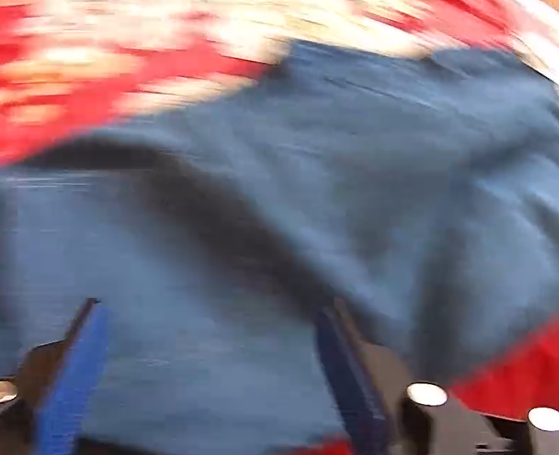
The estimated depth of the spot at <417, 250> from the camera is 21.8 cm.
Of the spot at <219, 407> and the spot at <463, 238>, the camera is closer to the spot at <219, 407>.
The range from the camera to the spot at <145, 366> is 16.2 cm.
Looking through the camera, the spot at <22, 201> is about 17.5 cm away.
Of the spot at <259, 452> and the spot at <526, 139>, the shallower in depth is the spot at <259, 452>.
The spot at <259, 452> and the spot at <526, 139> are 27.1 cm apart.
